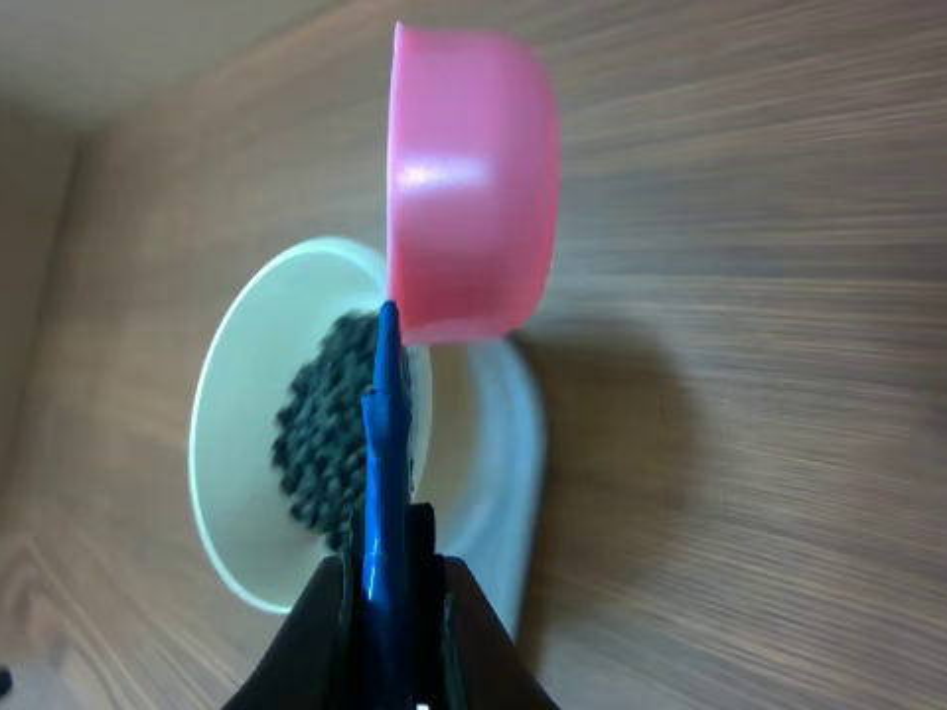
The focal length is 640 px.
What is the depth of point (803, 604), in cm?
23.0
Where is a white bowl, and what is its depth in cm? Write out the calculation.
Position in the image: (322, 279)
Endpoints: (236, 592), (313, 239)
Span in the image = √((313 - 236)² + (592 - 239)²) = 361 px
True span ≈ 16.8 cm
Depth = focal length × true span / span in the image = 640 × 16.8 / 361 = 29.8 cm
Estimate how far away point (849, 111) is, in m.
0.248
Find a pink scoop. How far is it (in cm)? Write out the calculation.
Position in the image: (472, 125)
Endpoints: (389, 184), (557, 184)
Span in the image = 557 - 389 = 168 px
True span ≈ 3.6 cm
Depth = focal length × true span / span in the image = 640 × 3.6 / 168 = 13.7 cm
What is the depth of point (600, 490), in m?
0.291
